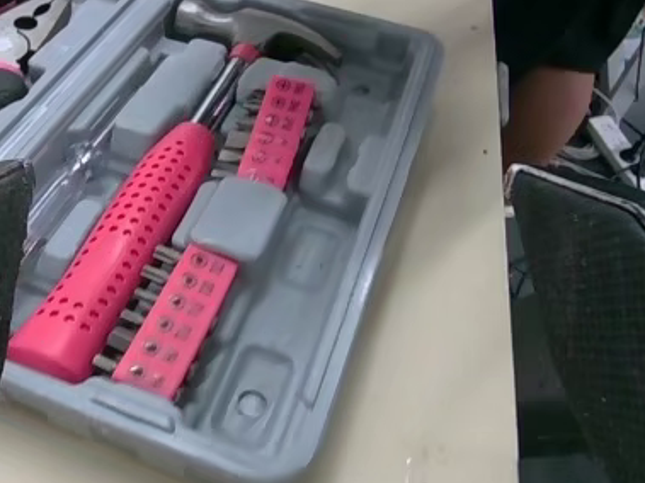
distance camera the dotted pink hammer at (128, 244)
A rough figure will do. Around 188 mm.
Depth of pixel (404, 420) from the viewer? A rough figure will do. Around 194 mm.
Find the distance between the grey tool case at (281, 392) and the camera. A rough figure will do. Around 186 mm.
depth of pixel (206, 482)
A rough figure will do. Around 167 mm.
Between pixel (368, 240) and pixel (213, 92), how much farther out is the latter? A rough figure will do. Around 37 mm.
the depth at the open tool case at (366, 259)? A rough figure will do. Around 198 mm.
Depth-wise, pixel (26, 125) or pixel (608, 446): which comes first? Pixel (608, 446).
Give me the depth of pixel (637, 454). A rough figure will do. Around 74 mm.
